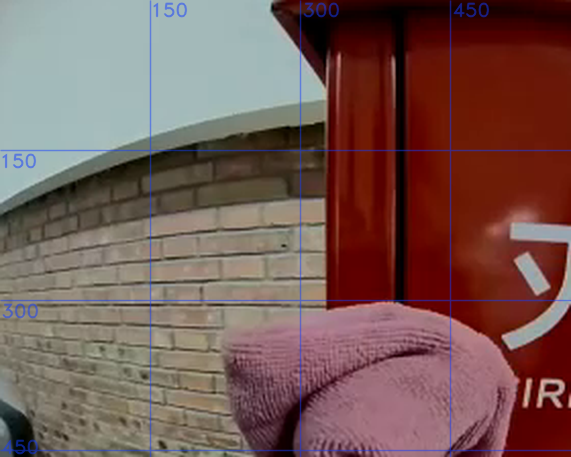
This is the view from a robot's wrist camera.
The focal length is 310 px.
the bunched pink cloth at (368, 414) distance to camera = 0.07 m.
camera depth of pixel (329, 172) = 0.11 m.
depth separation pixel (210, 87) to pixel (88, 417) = 0.34 m.
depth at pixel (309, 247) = 0.67 m.
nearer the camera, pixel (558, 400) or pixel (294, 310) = Pixel (558, 400).
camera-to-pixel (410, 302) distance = 0.09 m.
